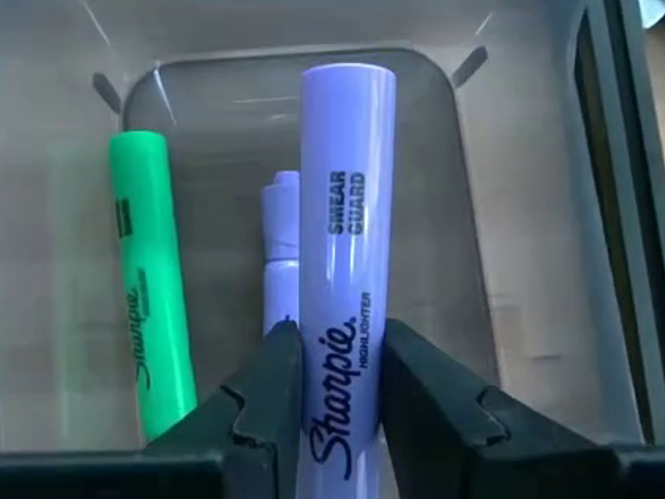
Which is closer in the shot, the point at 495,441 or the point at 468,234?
the point at 495,441

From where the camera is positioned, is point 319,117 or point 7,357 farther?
point 7,357

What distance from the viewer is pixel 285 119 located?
18.0cm

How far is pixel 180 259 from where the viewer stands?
16.8 centimetres

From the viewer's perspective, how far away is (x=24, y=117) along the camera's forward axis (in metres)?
0.165

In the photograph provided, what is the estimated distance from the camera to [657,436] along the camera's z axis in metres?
0.177

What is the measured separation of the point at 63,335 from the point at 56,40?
0.334ft

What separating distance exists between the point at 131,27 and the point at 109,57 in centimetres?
1.3

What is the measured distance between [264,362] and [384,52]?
5.66 inches

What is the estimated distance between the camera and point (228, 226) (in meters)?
0.172

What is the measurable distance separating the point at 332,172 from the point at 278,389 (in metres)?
0.038

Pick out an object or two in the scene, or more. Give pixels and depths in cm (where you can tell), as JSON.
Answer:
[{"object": "green marker", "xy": [146, 269], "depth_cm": 15.1}, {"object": "clear bin", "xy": [40, 206]}, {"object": "purple marker", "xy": [343, 206], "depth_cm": 8.9}]

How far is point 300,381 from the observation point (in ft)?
0.282

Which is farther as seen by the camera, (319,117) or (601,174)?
(601,174)

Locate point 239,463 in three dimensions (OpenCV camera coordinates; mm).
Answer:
(-8, 18, 42)

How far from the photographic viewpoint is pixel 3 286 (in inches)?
6.21

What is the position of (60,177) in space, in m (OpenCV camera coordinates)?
(-0.091, -0.024, 0.165)

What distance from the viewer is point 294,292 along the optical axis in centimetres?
16.1
